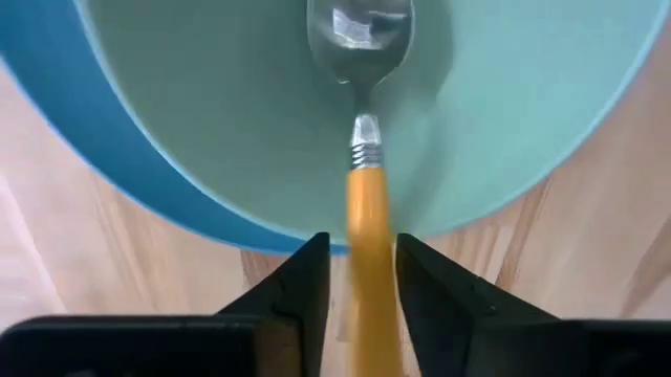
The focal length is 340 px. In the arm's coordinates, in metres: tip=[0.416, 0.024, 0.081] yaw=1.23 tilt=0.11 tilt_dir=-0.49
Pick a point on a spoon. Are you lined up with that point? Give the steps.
Spoon: pixel (361, 157)
Where the gripper would land: (369, 250)
Gap right in the picture ≈ -0.002 m
Gap up in the picture ≈ 0.025 m
Picture right, in the arm's axes = (cos(yaw), sin(yaw)) = (cos(1.23), sin(1.23)) = (0.334, 0.942)
Picture up, in the arm's axes = (-sin(yaw), cos(yaw)) = (-0.942, 0.334)
Move = gap right * picture right + gap up * picture up = -0.002 * (0.334, 0.942) + 0.025 * (-0.942, 0.334) = (-0.024, 0.006) m
Target = tip + move = (0.416, 0.024) + (-0.024, 0.006) = (0.392, 0.030) m
Distance to move = sqrt((-0.024)^2 + 0.006^2) = 0.025 m
Lined up (within 0.02 m)? 0.025 >= 0.02, so no
